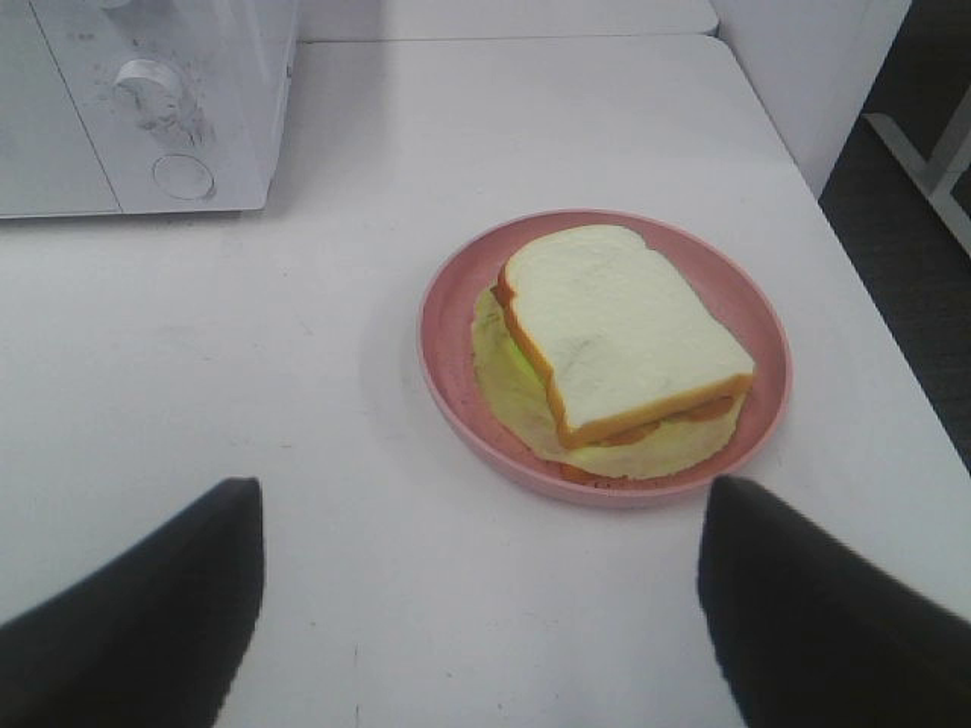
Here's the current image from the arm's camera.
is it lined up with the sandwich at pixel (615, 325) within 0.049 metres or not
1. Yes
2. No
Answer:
2
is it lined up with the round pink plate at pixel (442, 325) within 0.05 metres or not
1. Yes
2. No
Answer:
2
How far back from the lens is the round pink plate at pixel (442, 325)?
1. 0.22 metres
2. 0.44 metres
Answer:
2
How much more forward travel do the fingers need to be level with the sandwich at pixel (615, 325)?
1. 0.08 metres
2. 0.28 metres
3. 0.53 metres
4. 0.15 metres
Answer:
2
